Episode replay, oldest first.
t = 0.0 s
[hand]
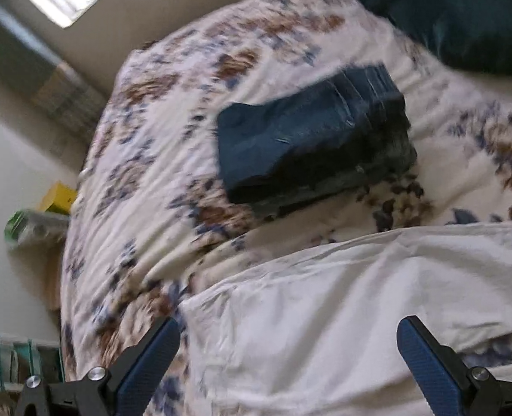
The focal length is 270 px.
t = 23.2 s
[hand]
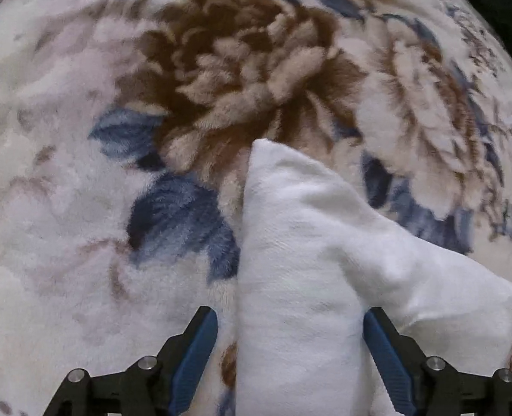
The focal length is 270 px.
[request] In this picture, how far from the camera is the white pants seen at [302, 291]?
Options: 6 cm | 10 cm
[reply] 10 cm
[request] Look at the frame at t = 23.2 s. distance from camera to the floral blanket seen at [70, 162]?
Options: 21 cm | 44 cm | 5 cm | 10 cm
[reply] 10 cm
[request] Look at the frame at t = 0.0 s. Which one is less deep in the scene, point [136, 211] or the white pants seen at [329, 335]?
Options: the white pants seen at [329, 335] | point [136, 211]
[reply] the white pants seen at [329, 335]
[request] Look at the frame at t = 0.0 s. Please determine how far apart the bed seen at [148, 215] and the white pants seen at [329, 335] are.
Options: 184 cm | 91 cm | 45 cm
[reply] 45 cm
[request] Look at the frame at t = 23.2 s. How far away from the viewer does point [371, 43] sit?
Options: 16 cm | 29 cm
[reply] 16 cm
